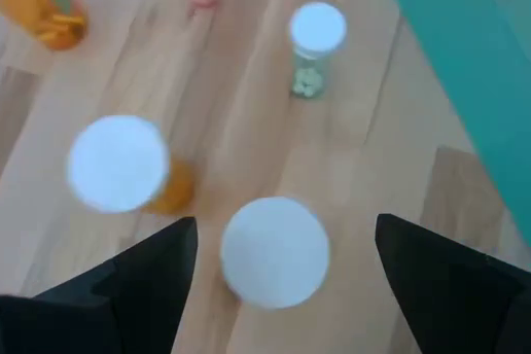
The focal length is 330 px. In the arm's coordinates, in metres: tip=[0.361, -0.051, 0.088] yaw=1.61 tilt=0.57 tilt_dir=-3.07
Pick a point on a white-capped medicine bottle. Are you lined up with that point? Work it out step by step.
White-capped medicine bottle: at (275, 250)
Spot straight below the gripper: (280, 233)
Offset right in the image ≈ -0.002 m
Offset up in the image ≈ -0.007 m
Image right, in the arm's axes = (cos(yaw), sin(yaw)) = (cos(1.61), sin(1.61)) = (-0.039, 0.999)
Image up, in the arm's axes = (-sin(yaw), cos(yaw)) = (-0.999, -0.039)
Move = offset right * image right + offset up * image up = -0.002 * (-0.039, 0.999) + (-0.007) * (-0.999, -0.039) = (0.007, -0.002) m
Target = tip + move = (0.361, -0.051) + (0.007, -0.002) = (0.368, -0.053) m
Distance to move = sqrt(0.007^2 + (-0.002)^2) = 0.007 m
Lined up (within 0.02 m)? 0.007 < 0.02, so yes
